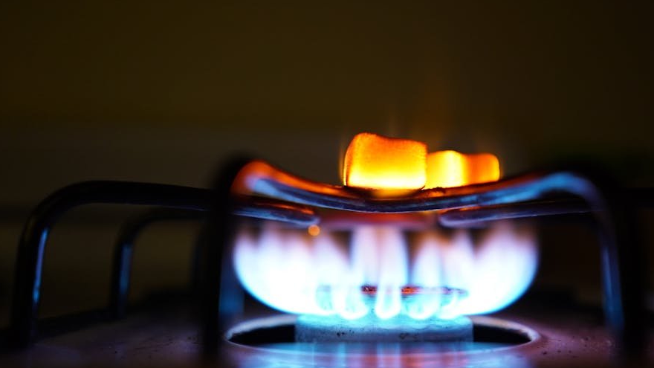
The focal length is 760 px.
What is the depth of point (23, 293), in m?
0.24
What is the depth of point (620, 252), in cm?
20.0
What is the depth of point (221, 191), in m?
0.21
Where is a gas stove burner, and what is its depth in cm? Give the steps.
Pixel: (381, 356)
Opposite edges: (232, 349), (536, 347)
Size in pixels = sqrt((536 - 232)^2 + (349 - 347)^2) = 304 px
True size ≈ 9.3 cm
Distance from the camera = focal length * true size / size in pixels = 760 * 9.3 / 304 = 23.3 cm
